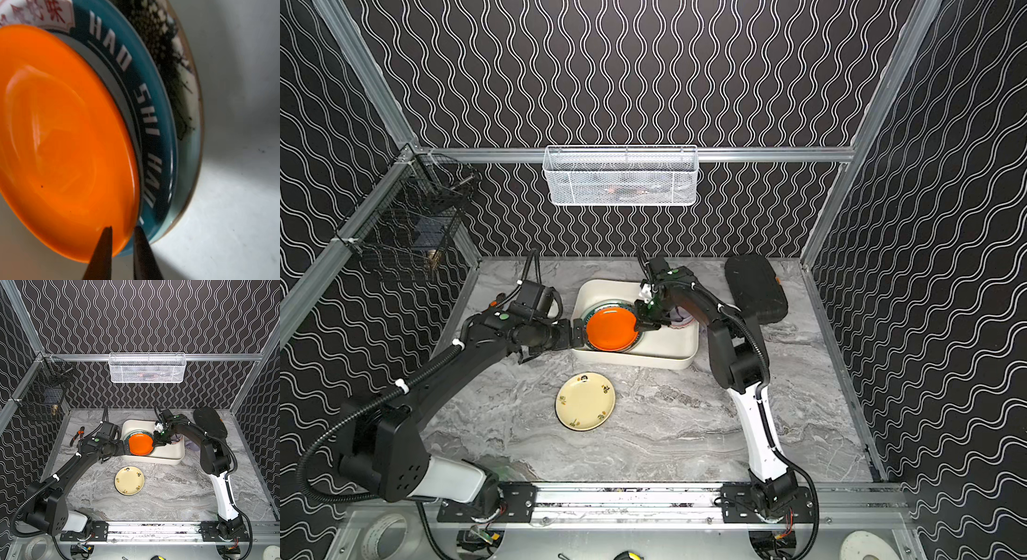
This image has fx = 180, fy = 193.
Question: Fingertips: closer than 10 cm to the teal lettered plate at pixel (155, 134)?
Answer: yes

Question: Before grasping the orange plate at pixel (52, 145), what lateral and vertical alignment move is needed in cm? Count left and down as positive.
Answer: (4.9, -2.3)

Question: Quick check: fingertips to the orange plate at pixel (52, 145), along the approach axis, how far in cm?
Answer: 5.2

